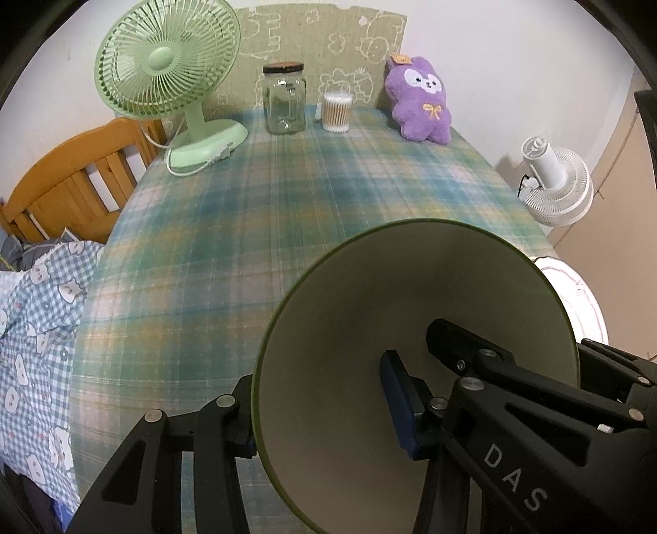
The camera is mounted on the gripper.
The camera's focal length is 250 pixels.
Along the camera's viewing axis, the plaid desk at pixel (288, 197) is 31 centimeters out.
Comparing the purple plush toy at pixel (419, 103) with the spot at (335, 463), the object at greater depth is the purple plush toy at pixel (419, 103).
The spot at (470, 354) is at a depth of 9 centimeters.
